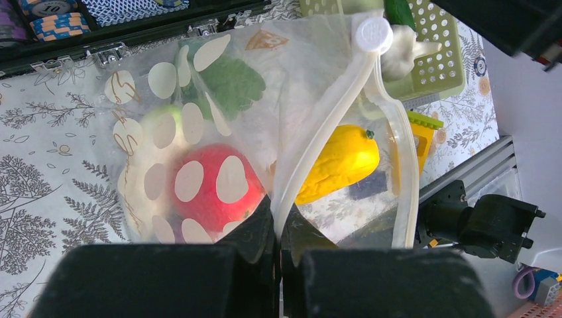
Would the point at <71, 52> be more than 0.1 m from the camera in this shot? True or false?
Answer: true
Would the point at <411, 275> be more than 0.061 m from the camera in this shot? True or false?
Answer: false
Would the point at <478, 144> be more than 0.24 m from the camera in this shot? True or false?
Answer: true
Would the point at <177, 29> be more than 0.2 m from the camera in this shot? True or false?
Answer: true
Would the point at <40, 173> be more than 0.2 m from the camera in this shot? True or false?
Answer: true
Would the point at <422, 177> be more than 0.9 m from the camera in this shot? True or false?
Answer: false
